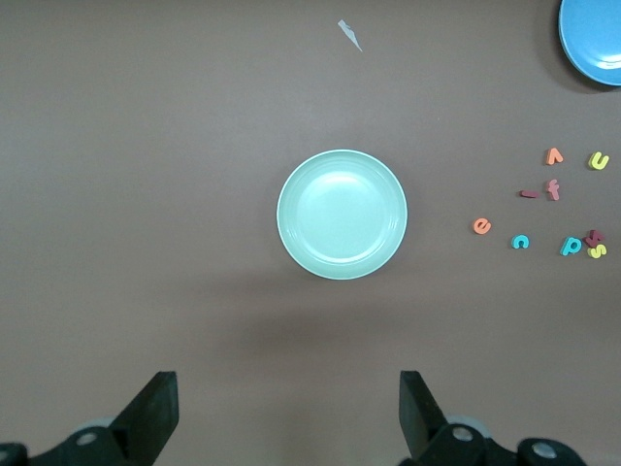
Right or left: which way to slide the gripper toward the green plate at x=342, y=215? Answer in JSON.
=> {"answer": "right"}
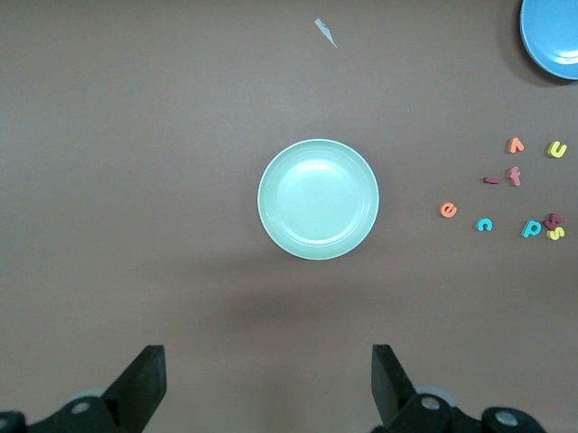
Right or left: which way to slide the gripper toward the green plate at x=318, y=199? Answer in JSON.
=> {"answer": "right"}
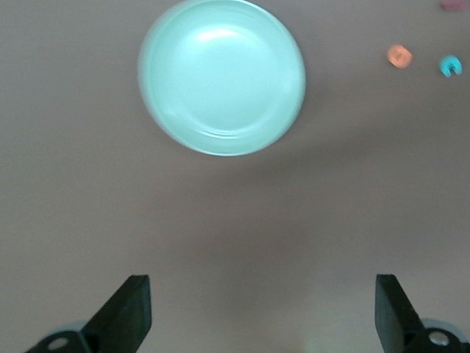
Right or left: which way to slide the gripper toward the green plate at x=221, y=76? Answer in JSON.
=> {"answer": "left"}
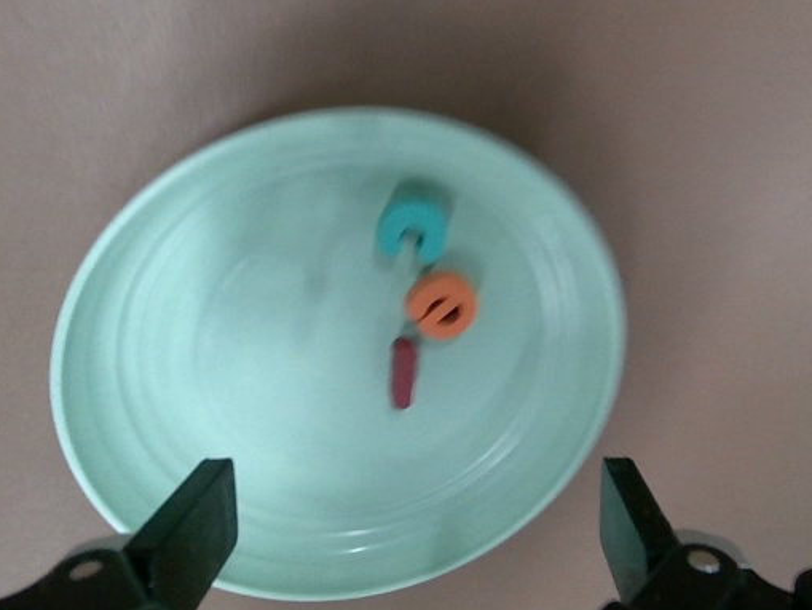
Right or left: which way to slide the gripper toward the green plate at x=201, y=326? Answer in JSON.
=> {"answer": "left"}
